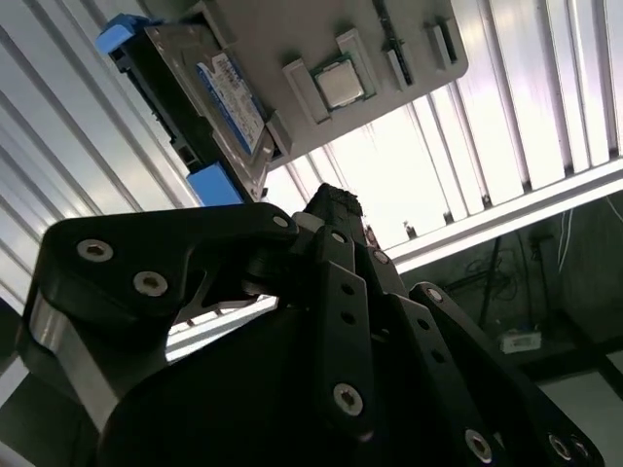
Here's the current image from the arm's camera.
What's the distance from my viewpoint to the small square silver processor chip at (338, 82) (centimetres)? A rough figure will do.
Approx. 32 centimetres

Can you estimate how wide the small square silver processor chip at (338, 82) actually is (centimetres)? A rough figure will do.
Approx. 3 centimetres

